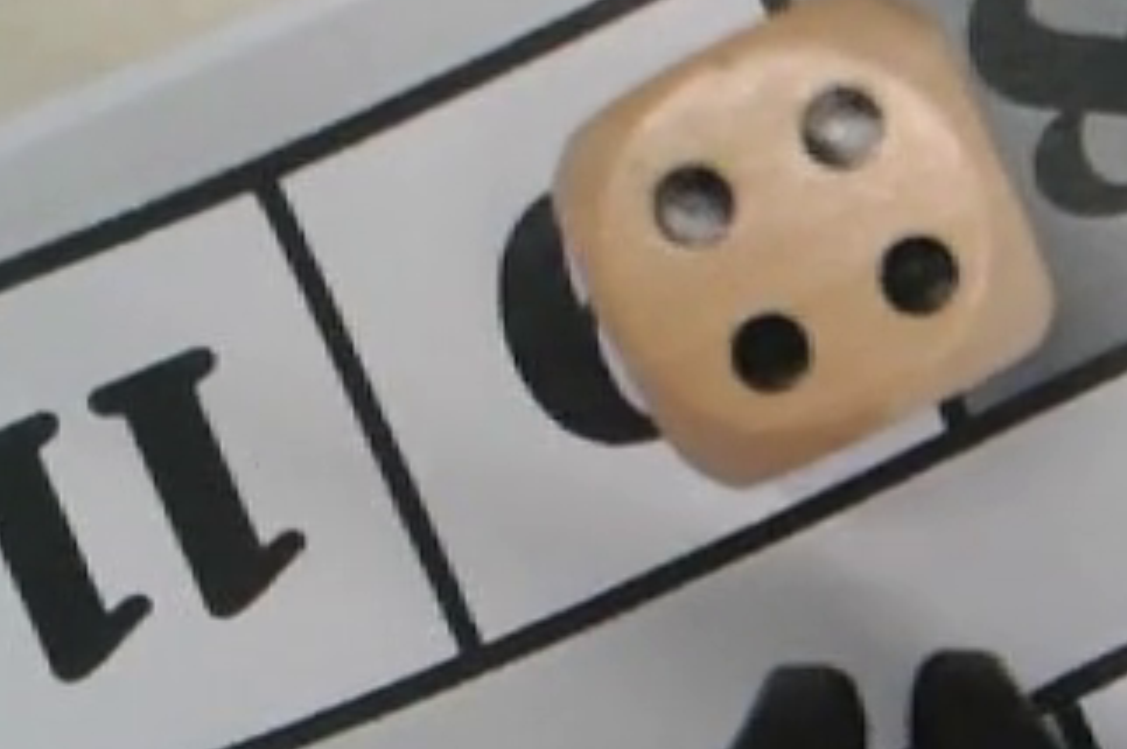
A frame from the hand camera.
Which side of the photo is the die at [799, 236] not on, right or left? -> left
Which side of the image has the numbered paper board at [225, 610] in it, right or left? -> left
